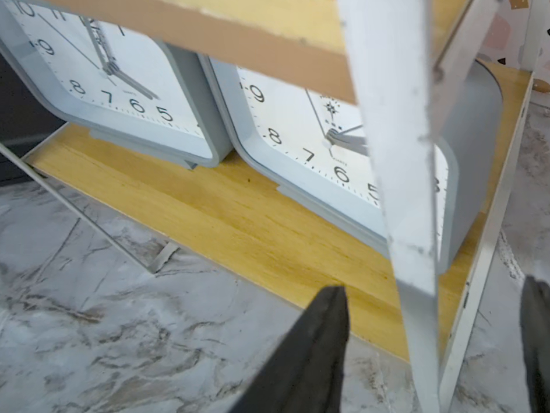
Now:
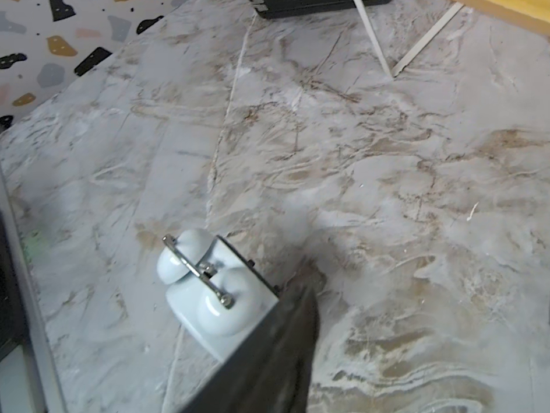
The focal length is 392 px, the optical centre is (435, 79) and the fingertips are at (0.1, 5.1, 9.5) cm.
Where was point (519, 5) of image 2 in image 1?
[255, 270]
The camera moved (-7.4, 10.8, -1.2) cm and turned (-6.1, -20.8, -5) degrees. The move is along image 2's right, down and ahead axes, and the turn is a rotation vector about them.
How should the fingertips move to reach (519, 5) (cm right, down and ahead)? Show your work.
Match in image 1: (255, 270)
Lens distortion: small, but non-square pixels can throw off triangulation
Estimated depth ≈ 24.8 cm
Right of the camera ≈ 5.4 cm
Down from the camera ≈ -4.4 cm
From the fingertips = (right, down, depth) − fingertips = (5.4, -4.4, 24.8) − (0.1, 5.1, 9.5) = (5.3, -9.5, 15.3) cm
Between the fingers? no
